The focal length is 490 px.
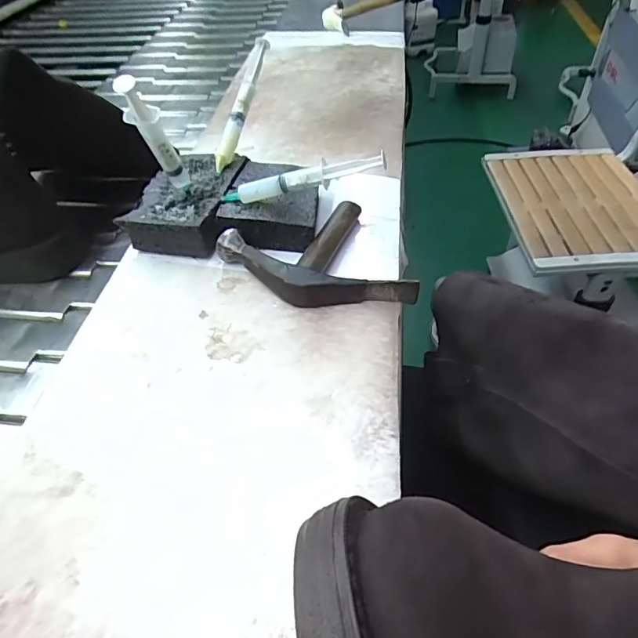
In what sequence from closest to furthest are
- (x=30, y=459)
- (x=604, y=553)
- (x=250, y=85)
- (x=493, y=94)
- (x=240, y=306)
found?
(x=604, y=553) → (x=30, y=459) → (x=240, y=306) → (x=250, y=85) → (x=493, y=94)

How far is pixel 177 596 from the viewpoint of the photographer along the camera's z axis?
254 millimetres

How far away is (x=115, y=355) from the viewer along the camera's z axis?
0.36m

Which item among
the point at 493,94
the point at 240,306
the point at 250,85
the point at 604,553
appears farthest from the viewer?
the point at 493,94

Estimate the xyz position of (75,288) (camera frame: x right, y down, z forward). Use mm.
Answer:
(-253, -31, 504)

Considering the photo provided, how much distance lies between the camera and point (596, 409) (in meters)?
0.28

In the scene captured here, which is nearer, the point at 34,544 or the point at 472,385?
the point at 34,544

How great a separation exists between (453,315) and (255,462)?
8.38 inches

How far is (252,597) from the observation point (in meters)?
0.25

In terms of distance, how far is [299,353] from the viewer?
0.36 m

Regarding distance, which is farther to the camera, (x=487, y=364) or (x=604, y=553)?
(x=487, y=364)

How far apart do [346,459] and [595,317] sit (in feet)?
0.56

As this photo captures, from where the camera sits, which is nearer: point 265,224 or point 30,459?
point 30,459

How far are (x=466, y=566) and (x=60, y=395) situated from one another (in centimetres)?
30.6

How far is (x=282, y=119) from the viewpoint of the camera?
0.61 m

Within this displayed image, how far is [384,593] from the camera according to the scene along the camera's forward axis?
129mm

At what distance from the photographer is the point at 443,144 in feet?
6.74

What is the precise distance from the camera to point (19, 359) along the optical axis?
0.44 metres

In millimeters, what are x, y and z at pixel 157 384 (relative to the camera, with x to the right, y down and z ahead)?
(-114, 46, 343)

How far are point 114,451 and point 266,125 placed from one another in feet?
1.45

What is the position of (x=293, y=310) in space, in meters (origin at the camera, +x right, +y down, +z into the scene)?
(-0.020, -0.007, 0.388)

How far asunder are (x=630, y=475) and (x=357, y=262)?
25.3 centimetres

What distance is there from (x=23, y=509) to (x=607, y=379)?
13.53 inches
